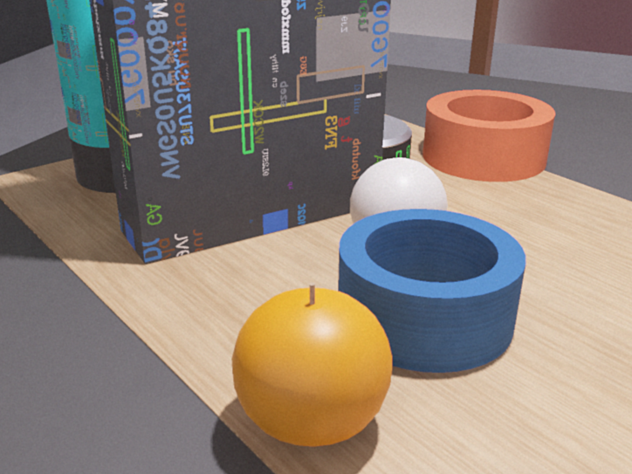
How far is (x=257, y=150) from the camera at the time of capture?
49.5 centimetres

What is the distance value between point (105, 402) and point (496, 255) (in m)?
0.230

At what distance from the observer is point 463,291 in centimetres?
37.1

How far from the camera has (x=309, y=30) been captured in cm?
47.8

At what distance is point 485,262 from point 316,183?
15.4 cm

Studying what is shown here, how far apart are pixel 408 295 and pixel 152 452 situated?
14.8 cm

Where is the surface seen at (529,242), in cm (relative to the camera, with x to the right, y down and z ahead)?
(15.5, 0.4, 52.2)

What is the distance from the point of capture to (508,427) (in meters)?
0.351

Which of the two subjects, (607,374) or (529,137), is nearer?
(607,374)

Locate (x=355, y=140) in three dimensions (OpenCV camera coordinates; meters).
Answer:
(0.030, -0.072, 0.535)

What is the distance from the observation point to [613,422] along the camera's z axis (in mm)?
355

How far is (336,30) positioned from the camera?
48.8cm

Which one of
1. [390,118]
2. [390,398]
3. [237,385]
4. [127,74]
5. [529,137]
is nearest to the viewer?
[237,385]

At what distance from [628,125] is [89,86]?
0.543m

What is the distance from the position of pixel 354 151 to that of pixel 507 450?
26.7 centimetres

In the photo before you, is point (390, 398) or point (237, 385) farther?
point (390, 398)

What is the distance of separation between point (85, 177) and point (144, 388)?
27.5 centimetres

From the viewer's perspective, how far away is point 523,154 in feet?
2.006

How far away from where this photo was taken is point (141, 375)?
0.385 meters

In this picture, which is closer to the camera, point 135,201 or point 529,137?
point 135,201

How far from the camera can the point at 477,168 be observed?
2.021 ft

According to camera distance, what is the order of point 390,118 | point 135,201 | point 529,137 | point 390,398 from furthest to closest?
point 390,118 → point 529,137 → point 135,201 → point 390,398

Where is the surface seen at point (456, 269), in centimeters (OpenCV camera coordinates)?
(8.9, 2.0, 45.4)
